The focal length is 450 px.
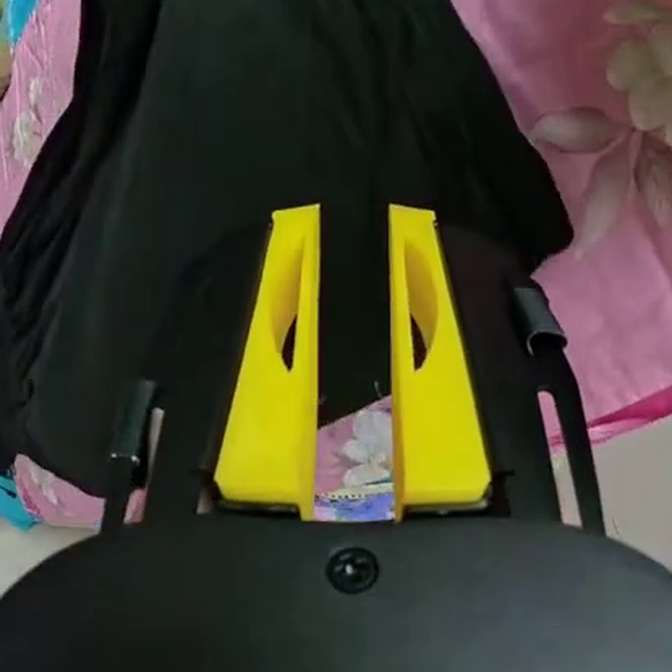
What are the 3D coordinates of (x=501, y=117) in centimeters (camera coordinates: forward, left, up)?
(29.4, -12.4, 15.7)

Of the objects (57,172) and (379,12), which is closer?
(379,12)

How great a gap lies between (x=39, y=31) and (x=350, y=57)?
2.594 ft

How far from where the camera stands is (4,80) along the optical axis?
0.758 m

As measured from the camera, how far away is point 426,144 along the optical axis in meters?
0.326

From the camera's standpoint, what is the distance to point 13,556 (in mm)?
1456

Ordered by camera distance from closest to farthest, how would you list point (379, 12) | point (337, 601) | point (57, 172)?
point (337, 601)
point (379, 12)
point (57, 172)

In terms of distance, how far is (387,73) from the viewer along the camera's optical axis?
0.324 m

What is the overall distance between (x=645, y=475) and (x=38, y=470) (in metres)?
1.416

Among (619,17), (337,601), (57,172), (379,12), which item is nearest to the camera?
(337,601)

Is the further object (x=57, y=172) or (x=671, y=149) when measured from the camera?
(x=57, y=172)

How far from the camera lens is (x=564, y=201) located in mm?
290

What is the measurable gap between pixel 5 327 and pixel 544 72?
3.435ft

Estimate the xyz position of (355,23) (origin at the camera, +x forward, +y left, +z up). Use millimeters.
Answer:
(321, -15, 260)

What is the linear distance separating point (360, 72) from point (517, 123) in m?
0.140

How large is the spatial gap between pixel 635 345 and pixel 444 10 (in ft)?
0.990

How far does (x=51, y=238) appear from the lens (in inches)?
26.72

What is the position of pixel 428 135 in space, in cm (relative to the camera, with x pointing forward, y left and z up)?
(32.4, -7.2, 15.4)

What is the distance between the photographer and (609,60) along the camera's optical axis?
245 mm

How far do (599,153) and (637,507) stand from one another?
42.36 inches

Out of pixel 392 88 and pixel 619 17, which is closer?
pixel 619 17

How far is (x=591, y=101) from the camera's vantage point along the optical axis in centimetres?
26.0

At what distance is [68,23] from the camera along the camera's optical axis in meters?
0.601
